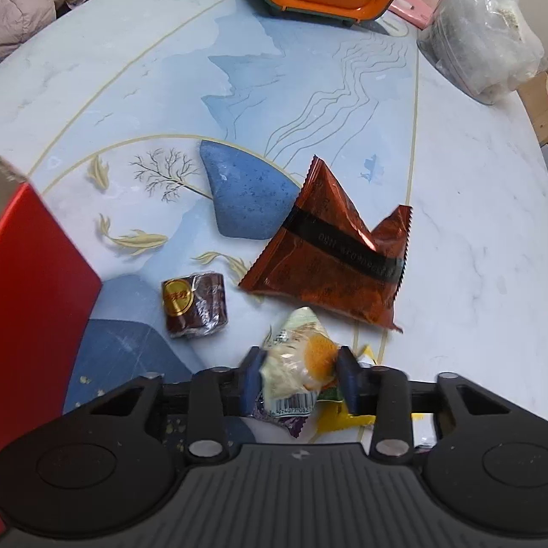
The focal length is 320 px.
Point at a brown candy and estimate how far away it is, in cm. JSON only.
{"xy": [195, 306], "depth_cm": 15.6}
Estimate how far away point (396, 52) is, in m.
0.371
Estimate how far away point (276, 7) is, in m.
0.289
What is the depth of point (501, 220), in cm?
31.4
